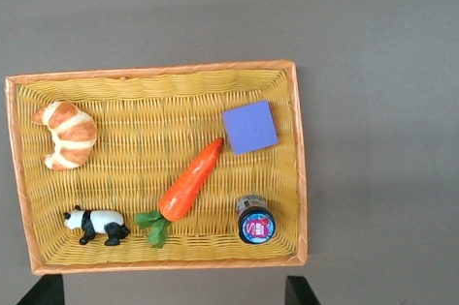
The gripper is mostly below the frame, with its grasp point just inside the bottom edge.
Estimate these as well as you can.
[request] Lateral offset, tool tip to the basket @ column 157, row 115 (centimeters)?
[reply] Around 5.1 centimeters left.
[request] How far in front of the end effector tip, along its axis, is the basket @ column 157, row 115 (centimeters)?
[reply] 41.2 centimeters more.
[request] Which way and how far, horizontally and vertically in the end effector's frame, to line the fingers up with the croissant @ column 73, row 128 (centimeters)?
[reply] It's 16.4 centimeters left and 6.9 centimeters up in the gripper's frame.
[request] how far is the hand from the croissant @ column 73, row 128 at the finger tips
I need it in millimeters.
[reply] 406 millimeters, roughly.
